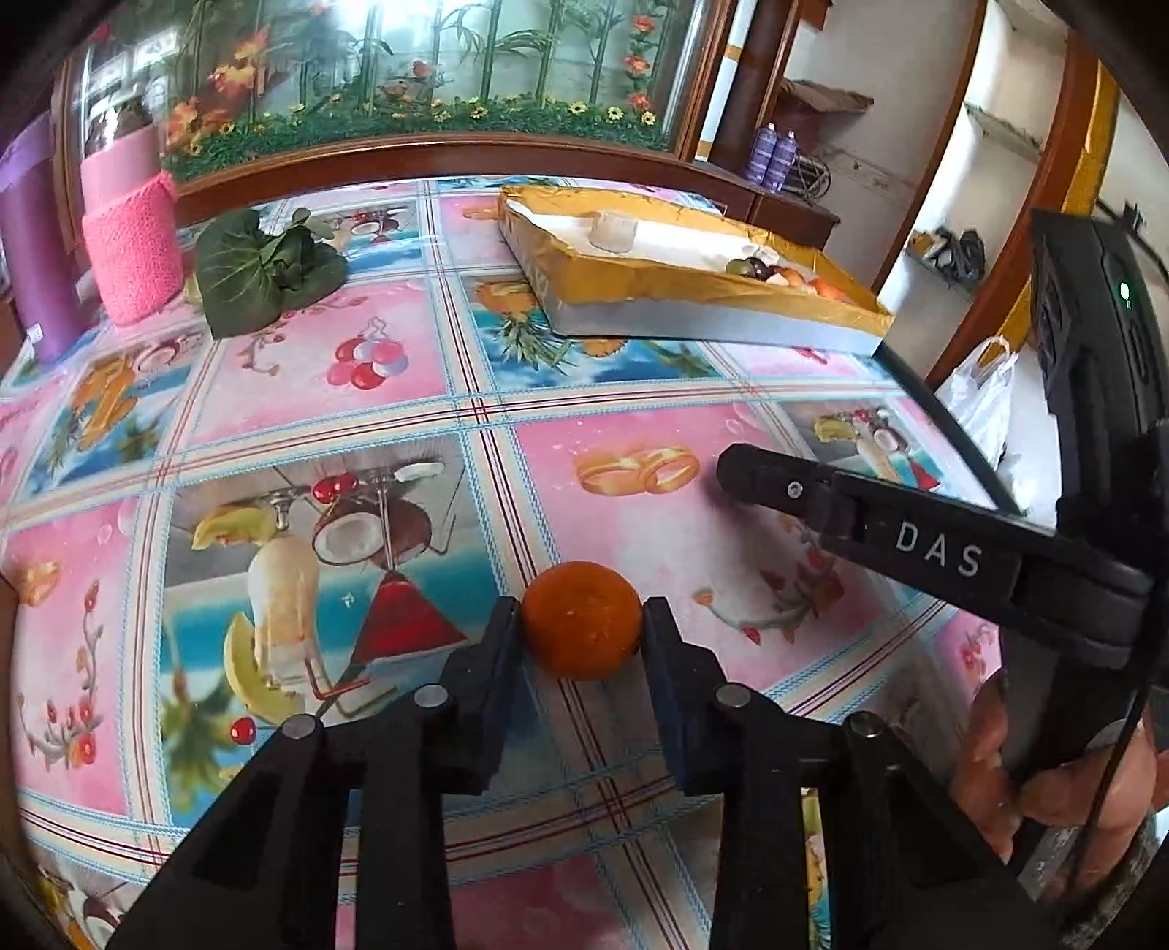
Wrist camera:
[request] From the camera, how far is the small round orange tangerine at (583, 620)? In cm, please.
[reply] 10.8 centimeters.
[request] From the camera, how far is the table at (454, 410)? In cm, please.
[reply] 17.8 centimeters.
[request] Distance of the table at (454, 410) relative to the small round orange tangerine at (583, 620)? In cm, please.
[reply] 11.0 centimeters.
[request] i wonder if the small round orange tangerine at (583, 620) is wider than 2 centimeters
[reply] Yes.
